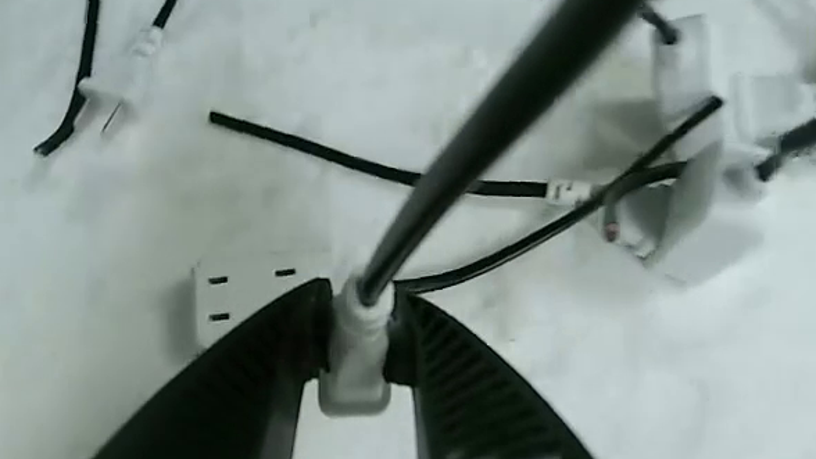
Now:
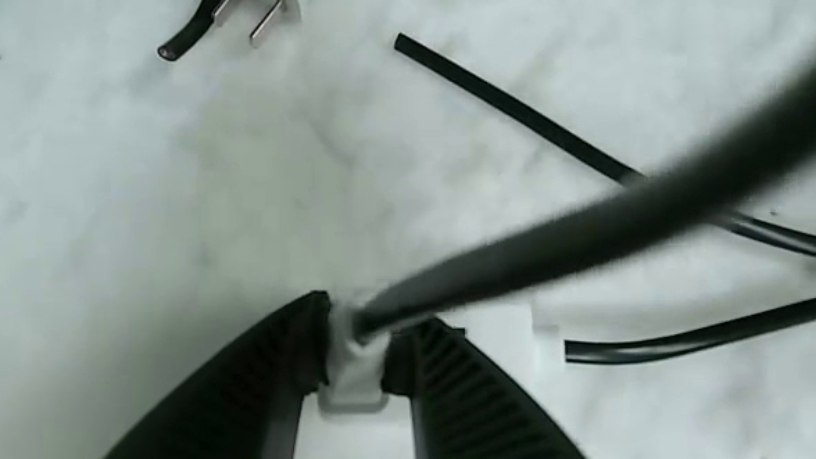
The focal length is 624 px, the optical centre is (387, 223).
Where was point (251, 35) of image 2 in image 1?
[103, 130]
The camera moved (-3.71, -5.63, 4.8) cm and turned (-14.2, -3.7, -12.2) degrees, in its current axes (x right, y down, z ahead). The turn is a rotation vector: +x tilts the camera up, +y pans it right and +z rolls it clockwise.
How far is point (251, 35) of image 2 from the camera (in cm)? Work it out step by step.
Same point in image 1: (103, 130)
Lens distortion: small
With the camera's turn undone = (103, 130) rotated by (14.2, 3.7, 12.2) degrees = (173, -91)
Parallax in y = -91 - 35 = -126 px
Pixels from centre = -91 - 223 = -314 px
Depth = (focal length * move down - pixels from centre * move ahead) / parallax = (624 * (-5.63) - (-314) * 4.8) / (-126) = (-3513.12 - (-1507.2)) / (-126) = -2005.92 / (-126) = 15.9 cm
